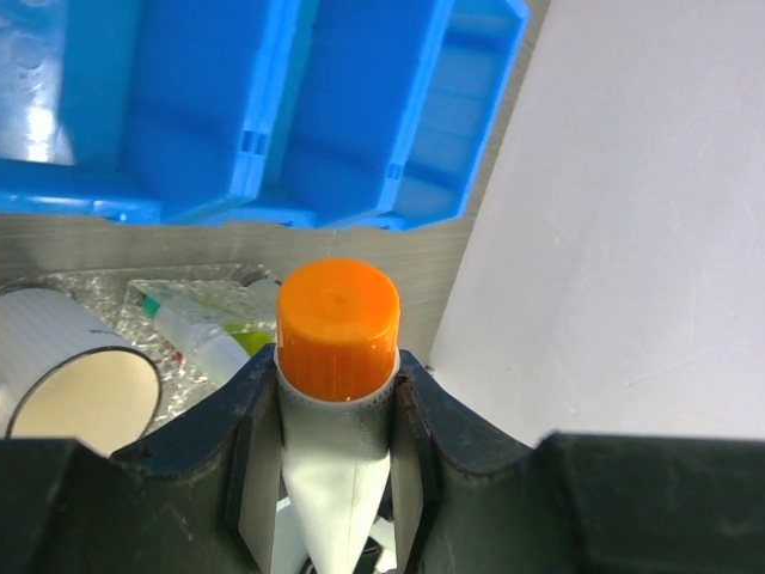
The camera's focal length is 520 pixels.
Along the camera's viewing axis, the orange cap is 11.1 cm out.
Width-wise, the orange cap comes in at 2.5 cm.
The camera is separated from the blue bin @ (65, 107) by 30.5 cm.
